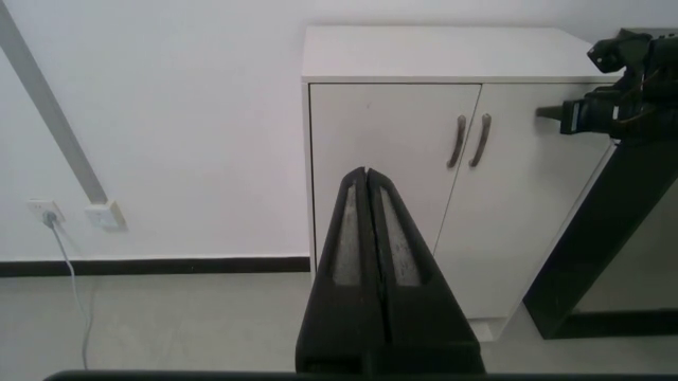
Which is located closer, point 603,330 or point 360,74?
point 360,74

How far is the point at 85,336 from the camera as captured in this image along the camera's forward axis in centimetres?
99.8

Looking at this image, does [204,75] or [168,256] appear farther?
[168,256]

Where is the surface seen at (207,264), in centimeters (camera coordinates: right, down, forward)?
(-42.0, 22.2, 111.6)

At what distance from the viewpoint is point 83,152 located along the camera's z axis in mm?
842

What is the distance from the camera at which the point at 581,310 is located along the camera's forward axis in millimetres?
940

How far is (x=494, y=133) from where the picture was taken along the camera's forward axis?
546 millimetres

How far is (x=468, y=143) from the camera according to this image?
554 millimetres

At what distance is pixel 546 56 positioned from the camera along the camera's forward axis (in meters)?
0.558

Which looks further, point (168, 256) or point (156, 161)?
point (168, 256)

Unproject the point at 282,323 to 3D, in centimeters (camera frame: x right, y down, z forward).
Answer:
(-16.6, 38.3, 103.7)

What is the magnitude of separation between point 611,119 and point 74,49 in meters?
0.925

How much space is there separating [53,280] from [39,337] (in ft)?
0.618

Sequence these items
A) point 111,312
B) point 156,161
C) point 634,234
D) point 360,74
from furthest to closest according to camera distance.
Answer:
point 111,312 → point 156,161 → point 634,234 → point 360,74

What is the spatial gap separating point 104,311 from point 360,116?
1031 mm

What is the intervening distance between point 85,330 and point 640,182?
143.2 cm

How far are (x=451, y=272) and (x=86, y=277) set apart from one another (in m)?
1.136

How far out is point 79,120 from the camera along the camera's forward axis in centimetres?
78.9

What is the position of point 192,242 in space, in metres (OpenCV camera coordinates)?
(-0.446, 0.146, 1.064)

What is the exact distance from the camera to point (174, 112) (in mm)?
790

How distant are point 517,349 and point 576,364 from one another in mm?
157

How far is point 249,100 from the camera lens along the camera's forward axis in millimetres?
781

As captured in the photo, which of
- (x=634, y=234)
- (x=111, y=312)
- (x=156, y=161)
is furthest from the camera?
(x=111, y=312)
